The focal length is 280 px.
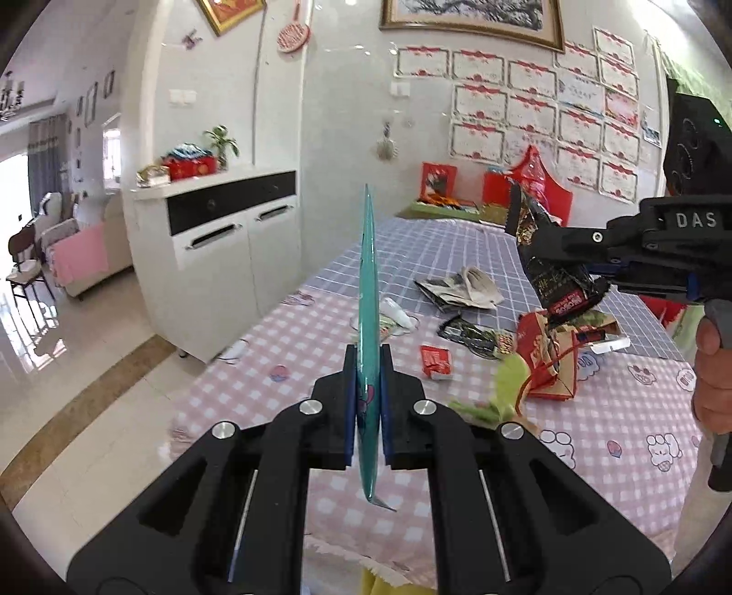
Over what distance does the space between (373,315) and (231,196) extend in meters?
1.209

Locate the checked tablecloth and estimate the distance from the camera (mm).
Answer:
(404, 500), 175 mm

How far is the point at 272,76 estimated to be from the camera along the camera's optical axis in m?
1.301

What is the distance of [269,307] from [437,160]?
1.207 m

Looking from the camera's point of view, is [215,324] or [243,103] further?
[243,103]

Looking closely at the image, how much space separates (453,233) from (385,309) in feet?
1.786

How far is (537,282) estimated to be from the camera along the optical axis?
13.9 centimetres

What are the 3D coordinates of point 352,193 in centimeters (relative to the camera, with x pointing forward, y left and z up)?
(150.5, 8.0, 49.3)

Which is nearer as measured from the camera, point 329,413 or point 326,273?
point 329,413

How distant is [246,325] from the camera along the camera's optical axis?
1375mm

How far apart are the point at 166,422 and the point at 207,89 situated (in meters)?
1.606

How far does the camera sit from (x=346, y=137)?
1.386 meters

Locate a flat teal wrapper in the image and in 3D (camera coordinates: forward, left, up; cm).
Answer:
[367, 292], at (12.6, 0.0, -0.4)

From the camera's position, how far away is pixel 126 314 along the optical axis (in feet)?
4.756

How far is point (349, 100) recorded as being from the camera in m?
1.290

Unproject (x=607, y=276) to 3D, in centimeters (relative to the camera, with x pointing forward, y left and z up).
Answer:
(11.8, -13.7, 0.3)

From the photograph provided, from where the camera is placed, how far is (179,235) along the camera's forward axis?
869 mm

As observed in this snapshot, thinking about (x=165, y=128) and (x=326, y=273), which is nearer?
(x=326, y=273)

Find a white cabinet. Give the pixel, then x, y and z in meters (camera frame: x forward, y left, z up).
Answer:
(220, 256), at (1.102, 0.637, 0.111)

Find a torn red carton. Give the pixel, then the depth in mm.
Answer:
(548, 361), 268 mm

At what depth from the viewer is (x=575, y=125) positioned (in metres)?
0.954

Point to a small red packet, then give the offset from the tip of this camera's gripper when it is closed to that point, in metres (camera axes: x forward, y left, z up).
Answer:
[436,361], offset (0.200, -0.085, -0.062)
